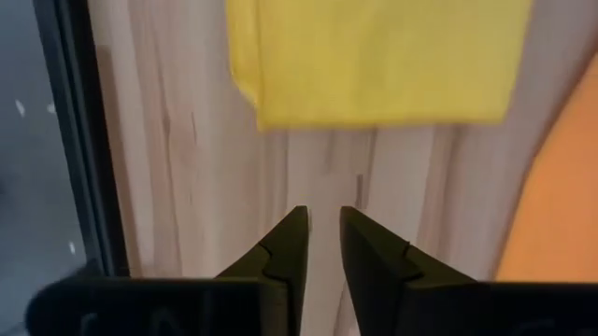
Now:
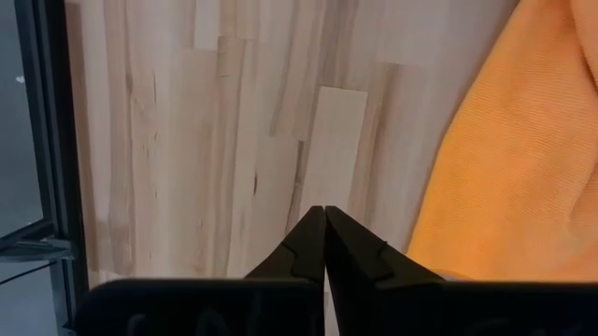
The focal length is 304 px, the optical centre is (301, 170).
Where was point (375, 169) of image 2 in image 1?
[447, 201]
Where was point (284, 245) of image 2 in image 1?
on the gripper
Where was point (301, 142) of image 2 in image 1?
[360, 175]
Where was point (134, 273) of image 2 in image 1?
hidden
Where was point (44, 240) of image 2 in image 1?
hidden
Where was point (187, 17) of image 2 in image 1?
[224, 49]
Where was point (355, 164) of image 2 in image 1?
[424, 196]
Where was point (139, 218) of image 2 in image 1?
[186, 263]
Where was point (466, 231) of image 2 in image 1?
[567, 269]
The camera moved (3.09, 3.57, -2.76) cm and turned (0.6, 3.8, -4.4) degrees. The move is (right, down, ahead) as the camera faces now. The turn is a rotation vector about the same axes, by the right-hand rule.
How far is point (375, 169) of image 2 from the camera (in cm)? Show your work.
Same point in image 1: (447, 201)
Lens distortion: small
Corrected for the turn = (447, 201) rotated by (-0.6, -3.8, 4.4) degrees = (420, 213)
Parallax in x = 420 - 375 = 45 px
Pixels from centre = 420 - 301 = 119 px
Depth = (focal length * move right - pixels from centre * move ahead) / parallax = (304 * 3.09 - 119 * (-2.76)) / 45 = (939.36 - (-328.44)) / 45 = 1267.8 / 45 = 28.2 cm
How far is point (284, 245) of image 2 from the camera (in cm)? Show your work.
Same point in image 1: it moves with the camera, so can't triangulate
Estimated depth: about 7.3 cm
